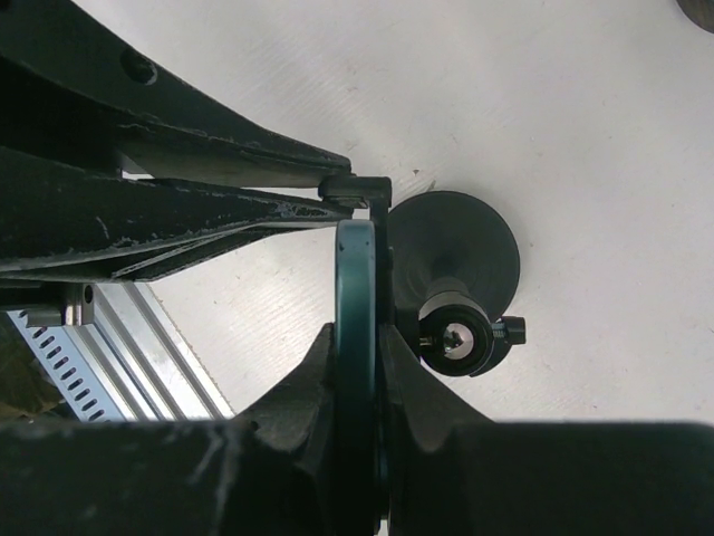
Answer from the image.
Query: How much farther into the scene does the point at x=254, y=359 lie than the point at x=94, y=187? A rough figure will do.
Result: 0.29 m.
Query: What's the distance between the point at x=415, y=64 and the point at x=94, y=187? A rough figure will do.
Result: 0.30 m.
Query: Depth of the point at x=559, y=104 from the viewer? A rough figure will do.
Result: 0.34 m.
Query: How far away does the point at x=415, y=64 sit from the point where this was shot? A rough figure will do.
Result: 0.35 m.
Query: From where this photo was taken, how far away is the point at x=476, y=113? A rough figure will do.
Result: 0.35 m.
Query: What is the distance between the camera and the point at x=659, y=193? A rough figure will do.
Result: 0.33 m.
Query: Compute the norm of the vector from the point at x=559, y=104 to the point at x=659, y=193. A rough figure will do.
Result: 0.10 m.
